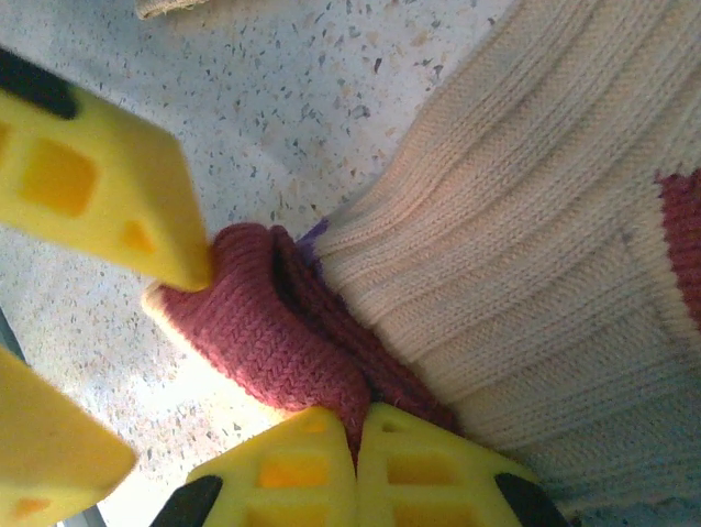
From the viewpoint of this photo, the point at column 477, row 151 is 8.1 centimetres away.
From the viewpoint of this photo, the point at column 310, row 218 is 12.3 centimetres away.
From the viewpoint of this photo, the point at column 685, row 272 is 6.6 centimetres away.
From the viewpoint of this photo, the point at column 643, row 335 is 7.0 centimetres away.
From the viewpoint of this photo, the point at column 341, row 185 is 11.6 centimetres away.
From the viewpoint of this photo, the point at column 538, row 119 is 7.6 centimetres away.
